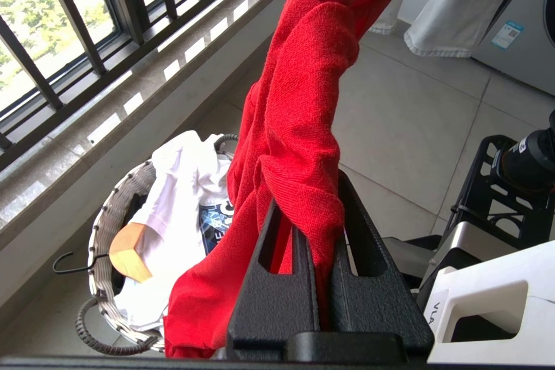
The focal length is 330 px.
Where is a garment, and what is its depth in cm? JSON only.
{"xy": [185, 214], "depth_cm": 64.3}
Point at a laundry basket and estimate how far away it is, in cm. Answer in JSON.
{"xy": [134, 184], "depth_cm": 68.6}
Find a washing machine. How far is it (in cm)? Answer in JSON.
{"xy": [546, 44], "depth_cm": 127.7}
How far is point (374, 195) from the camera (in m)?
1.105
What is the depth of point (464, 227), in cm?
53.8
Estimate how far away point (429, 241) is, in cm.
79.4
